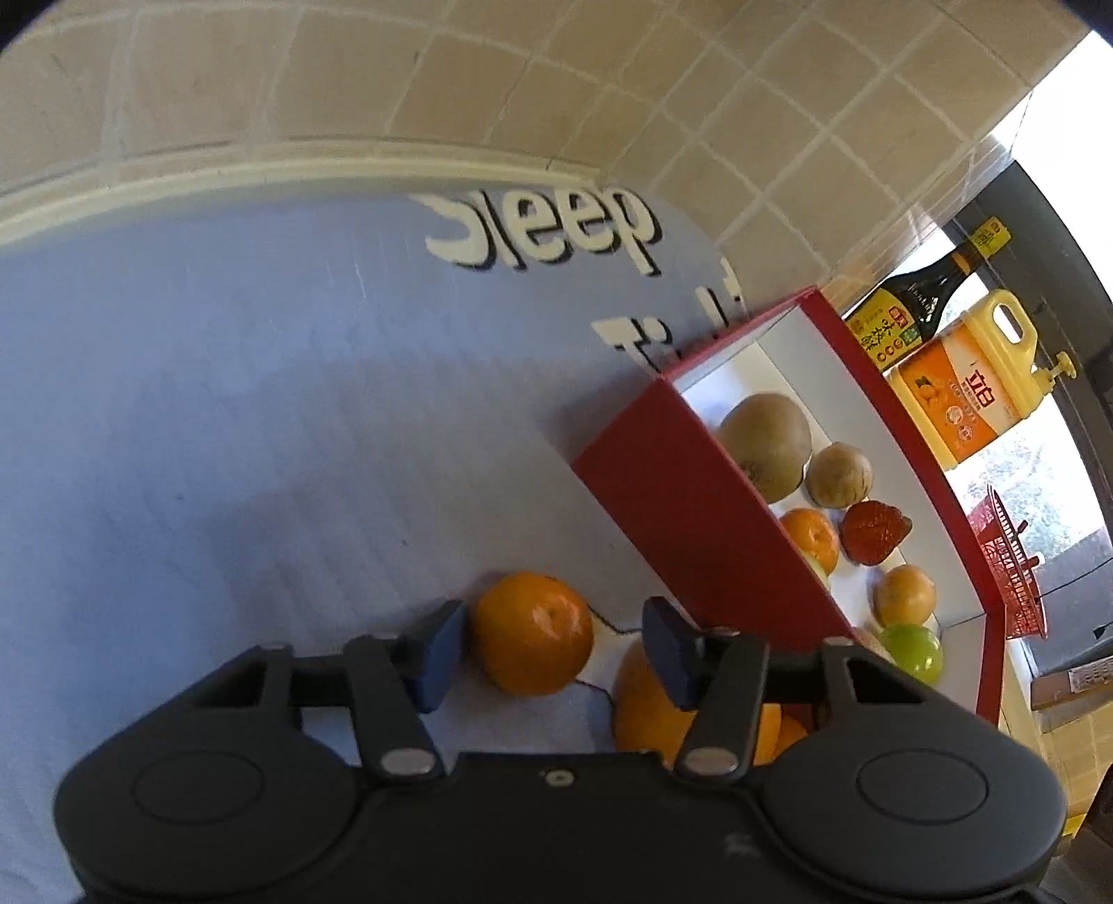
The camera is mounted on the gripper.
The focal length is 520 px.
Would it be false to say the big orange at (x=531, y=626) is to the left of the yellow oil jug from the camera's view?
No.
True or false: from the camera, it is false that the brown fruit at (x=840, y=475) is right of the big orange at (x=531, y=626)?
False.
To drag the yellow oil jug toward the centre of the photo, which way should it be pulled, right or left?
Left.
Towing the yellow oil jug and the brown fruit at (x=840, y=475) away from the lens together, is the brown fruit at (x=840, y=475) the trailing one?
Yes.
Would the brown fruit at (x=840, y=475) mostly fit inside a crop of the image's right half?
Yes.
